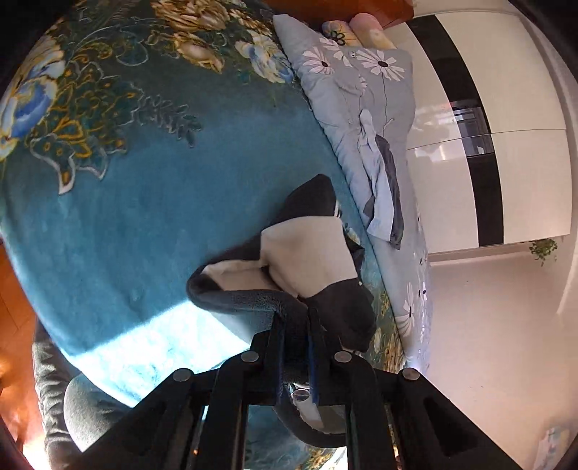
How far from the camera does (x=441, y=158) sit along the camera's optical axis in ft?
4.55

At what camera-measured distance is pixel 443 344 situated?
2.03m

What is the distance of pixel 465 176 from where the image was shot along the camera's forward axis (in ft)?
4.42

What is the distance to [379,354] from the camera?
0.64 meters

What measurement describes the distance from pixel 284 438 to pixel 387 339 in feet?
1.82

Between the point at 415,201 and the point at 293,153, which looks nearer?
the point at 293,153

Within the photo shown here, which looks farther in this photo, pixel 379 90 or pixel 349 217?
pixel 379 90

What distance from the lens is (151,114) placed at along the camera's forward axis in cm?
19.4

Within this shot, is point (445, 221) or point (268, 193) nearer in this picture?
point (268, 193)

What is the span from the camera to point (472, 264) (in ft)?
8.96

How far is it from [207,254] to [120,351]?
15.5 centimetres

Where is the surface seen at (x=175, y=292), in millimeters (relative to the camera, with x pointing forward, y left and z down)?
(214, 127, 42)

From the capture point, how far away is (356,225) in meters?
0.59

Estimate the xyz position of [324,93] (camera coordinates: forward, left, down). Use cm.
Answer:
(46.3, -8.2, -41.7)

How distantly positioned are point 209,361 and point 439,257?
12.873ft

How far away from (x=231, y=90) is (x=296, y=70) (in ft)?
0.93

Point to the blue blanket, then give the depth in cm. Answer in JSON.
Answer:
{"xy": [145, 203], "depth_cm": 19.4}

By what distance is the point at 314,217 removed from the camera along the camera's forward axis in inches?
12.20
